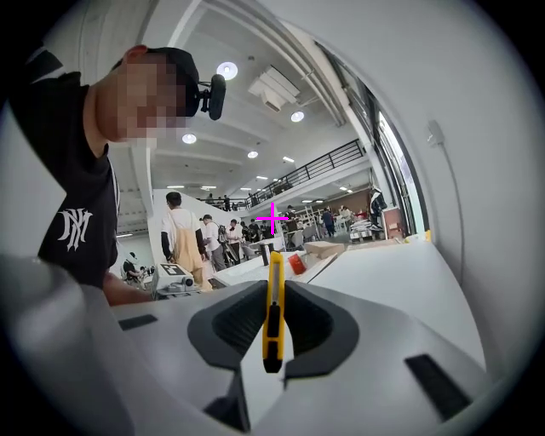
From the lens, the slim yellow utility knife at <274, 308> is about 0.09 m away.
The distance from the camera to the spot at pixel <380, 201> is 2.58 m.
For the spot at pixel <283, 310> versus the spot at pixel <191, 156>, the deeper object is the spot at pixel <191, 156>.
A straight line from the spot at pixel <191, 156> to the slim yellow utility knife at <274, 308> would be 5.46 m long.
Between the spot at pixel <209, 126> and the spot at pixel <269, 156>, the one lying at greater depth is the spot at pixel <269, 156>.
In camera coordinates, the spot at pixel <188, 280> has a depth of 0.25 m.
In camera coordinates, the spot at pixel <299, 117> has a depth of 3.73 m.
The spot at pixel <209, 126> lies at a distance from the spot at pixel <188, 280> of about 4.49 m.
